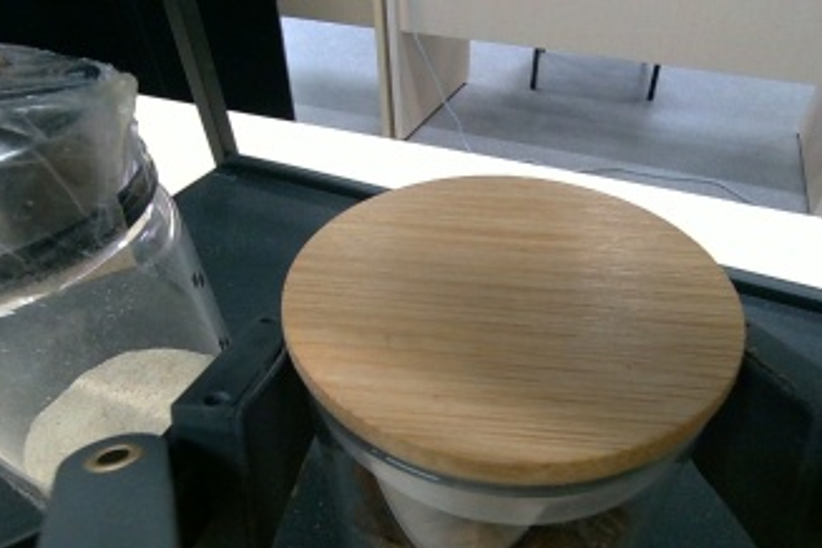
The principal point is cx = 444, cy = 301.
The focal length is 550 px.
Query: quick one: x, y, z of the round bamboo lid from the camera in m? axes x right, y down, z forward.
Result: (0.009, 0.002, 0.068)
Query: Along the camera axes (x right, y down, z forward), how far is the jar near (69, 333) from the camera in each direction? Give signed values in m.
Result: (-0.066, 0.005, 0.095)
